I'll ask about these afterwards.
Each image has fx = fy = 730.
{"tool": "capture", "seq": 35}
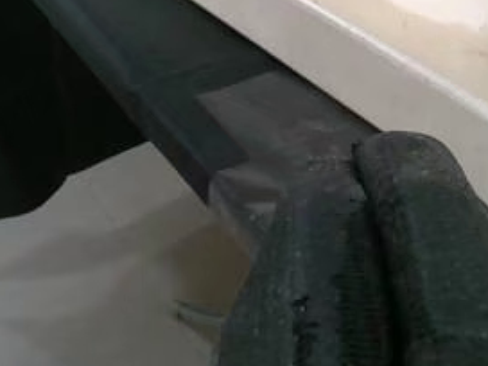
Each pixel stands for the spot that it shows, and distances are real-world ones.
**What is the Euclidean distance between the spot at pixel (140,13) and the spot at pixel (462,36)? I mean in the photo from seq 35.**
0.166 meters.

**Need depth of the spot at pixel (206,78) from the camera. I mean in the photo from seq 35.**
0.330 meters.

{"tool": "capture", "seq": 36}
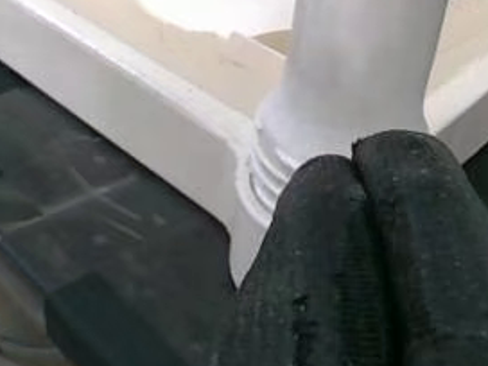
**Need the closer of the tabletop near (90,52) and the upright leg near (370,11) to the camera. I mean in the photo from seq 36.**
The upright leg.

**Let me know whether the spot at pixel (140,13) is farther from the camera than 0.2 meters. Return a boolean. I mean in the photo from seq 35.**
True

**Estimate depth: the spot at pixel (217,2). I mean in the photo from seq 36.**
0.352 meters.

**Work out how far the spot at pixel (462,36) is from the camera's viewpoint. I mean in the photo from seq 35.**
0.292 meters.

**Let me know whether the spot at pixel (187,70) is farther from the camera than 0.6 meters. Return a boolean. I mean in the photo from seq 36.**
False

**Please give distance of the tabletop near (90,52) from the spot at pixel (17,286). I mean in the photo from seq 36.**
0.084 meters.

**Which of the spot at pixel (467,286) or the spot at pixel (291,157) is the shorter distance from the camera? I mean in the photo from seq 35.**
The spot at pixel (467,286).

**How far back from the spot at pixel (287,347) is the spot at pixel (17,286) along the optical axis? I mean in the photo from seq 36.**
0.182 meters.

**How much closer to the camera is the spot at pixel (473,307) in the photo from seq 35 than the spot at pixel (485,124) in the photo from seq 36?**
0.218 meters.

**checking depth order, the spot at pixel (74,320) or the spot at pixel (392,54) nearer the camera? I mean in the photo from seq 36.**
The spot at pixel (392,54).

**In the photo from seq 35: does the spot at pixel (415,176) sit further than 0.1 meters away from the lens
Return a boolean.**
False

